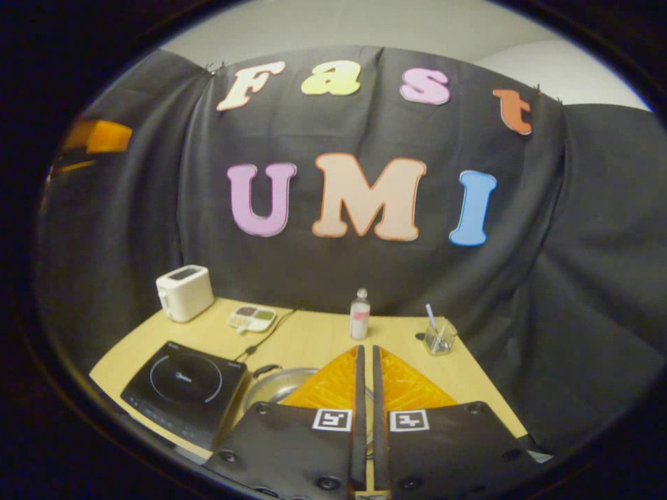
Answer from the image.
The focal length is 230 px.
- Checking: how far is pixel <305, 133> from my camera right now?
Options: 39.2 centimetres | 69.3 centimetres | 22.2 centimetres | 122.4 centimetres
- 69.3 centimetres
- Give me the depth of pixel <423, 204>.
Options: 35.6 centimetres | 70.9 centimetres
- 70.9 centimetres
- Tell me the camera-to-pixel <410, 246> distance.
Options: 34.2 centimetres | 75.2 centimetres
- 75.2 centimetres
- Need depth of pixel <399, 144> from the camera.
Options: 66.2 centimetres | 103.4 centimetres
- 66.2 centimetres
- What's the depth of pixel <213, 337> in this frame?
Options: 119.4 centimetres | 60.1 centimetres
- 60.1 centimetres
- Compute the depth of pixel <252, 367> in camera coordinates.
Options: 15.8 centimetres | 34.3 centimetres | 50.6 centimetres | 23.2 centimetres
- 50.6 centimetres
